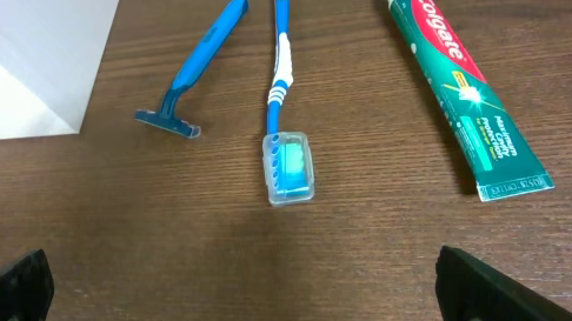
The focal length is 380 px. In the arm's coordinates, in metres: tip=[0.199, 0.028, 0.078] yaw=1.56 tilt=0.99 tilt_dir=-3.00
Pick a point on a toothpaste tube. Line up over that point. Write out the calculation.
Toothpaste tube: pixel (511, 174)
Spot straight below the gripper: (280, 312)
Gap right in the image ≈ 0.106 m
Gap up in the image ≈ 0.052 m
Image right, in the arm's axes = (cos(yaw), sin(yaw)) = (cos(1.56), sin(1.56)) = (0.011, 1.000)
Image up, in the arm's axes = (-sin(yaw), cos(yaw)) = (-1.000, 0.011)
Move = gap right × image right + gap up × image up = 0.106 × (0.011, 1.000) + 0.052 × (-1.000, 0.011) = (-0.051, 0.107) m
Target = tip + move = (0.199, 0.028) + (-0.051, 0.107) = (0.148, 0.135) m
Length of the move = √((-0.051)² + 0.107²) = 0.119 m
Already lined up (within 0.02 m)? 0.119 ≥ 0.02, so no
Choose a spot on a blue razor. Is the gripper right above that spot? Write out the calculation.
Blue razor: pixel (163, 119)
Spot straight below the gripper: (280, 312)
Gap right in the image ≈ -0.064 m
Gap up in the image ≈ 0.106 m
Image right, in the arm's axes = (cos(yaw), sin(yaw)) = (cos(1.56), sin(1.56)) = (0.011, 1.000)
Image up, in the arm's axes = (-sin(yaw), cos(yaw)) = (-1.000, 0.011)
Move = gap right × image right + gap up × image up = -0.064 × (0.011, 1.000) + 0.106 × (-1.000, 0.011) = (-0.107, -0.063) m
Target = tip + move = (0.199, 0.028) + (-0.107, -0.063) = (0.092, -0.035) m
Length of the move = √((-0.107)² + (-0.063)²) = 0.124 m
Lined up (within 0.02 m)? 0.124 ≥ 0.02, so no
